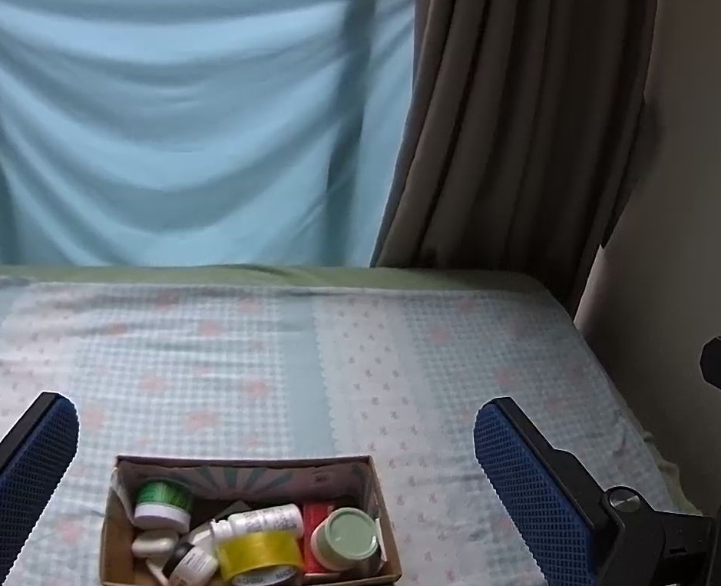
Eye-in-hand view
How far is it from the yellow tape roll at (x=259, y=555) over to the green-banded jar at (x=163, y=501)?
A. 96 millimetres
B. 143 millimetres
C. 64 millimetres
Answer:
B. 143 millimetres
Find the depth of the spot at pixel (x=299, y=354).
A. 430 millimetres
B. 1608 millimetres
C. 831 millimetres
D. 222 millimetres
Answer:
C. 831 millimetres
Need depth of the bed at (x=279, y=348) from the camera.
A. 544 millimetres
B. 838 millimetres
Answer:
B. 838 millimetres
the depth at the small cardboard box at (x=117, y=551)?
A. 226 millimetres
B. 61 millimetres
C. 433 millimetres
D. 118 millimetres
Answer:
C. 433 millimetres
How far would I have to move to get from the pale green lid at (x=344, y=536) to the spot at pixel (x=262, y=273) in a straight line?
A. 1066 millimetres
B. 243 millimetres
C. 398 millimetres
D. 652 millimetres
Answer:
D. 652 millimetres
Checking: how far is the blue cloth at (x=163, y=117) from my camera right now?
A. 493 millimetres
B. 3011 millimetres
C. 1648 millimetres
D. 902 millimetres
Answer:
D. 902 millimetres
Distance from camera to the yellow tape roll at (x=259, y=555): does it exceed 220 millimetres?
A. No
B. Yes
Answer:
B. Yes
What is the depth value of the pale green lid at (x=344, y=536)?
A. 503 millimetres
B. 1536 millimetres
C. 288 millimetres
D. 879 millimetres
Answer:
A. 503 millimetres
